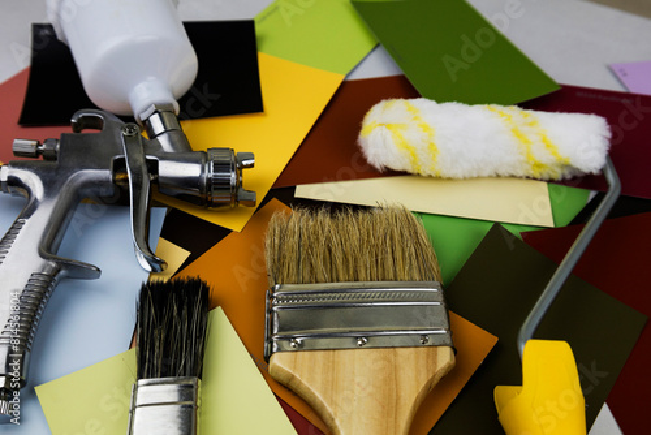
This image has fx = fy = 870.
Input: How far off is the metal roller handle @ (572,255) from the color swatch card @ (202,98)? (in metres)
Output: 0.189 m
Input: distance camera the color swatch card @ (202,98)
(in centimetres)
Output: 42.3 cm
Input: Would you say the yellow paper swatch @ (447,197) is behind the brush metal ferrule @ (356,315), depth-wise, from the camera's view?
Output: yes
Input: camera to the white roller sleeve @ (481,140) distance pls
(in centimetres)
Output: 38.5 cm
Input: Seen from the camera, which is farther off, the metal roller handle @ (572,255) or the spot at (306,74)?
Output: the spot at (306,74)
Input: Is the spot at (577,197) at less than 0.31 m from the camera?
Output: no
